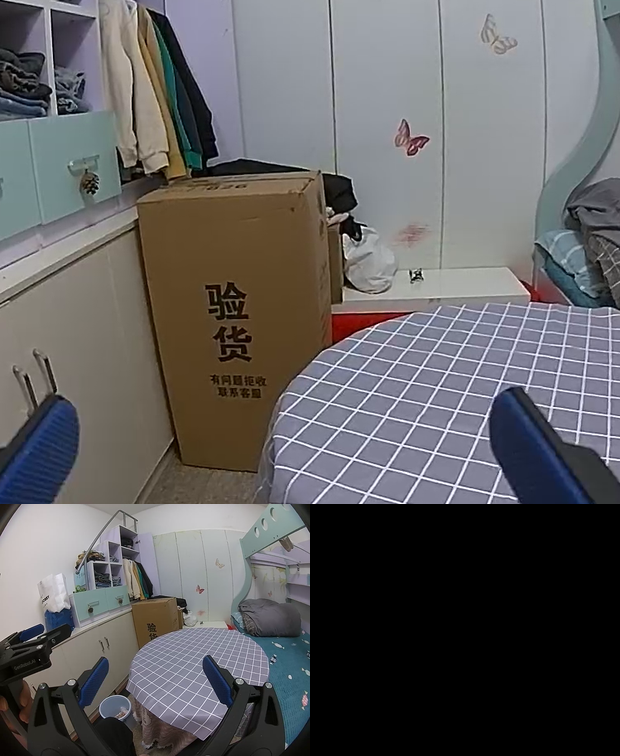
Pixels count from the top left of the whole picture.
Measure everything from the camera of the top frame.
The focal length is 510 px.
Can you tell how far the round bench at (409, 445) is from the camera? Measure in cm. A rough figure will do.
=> approximately 46 cm
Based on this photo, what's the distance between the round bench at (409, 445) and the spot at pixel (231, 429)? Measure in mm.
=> approximately 1038 mm
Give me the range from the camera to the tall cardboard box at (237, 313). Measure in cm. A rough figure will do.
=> approximately 129 cm
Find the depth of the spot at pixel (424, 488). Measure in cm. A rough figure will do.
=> approximately 40 cm
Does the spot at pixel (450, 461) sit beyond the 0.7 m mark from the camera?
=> no
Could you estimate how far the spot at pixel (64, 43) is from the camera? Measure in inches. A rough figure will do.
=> approximately 49 in
